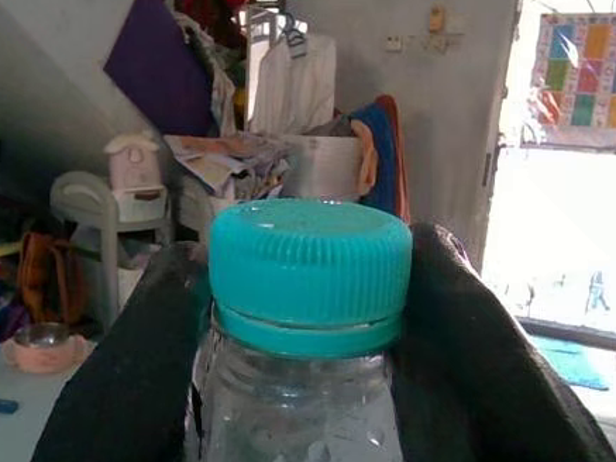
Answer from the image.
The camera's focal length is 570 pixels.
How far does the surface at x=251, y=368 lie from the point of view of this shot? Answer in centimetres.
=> 7.8 centimetres.
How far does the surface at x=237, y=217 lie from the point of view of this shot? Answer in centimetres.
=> 7.8 centimetres.
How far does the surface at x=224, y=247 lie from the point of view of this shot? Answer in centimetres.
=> 7.6 centimetres.
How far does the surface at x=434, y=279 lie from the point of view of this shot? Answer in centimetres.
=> 8.1 centimetres.
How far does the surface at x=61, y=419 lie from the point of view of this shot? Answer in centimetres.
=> 6.0 centimetres.
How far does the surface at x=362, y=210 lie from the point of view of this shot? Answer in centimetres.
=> 8.8 centimetres.
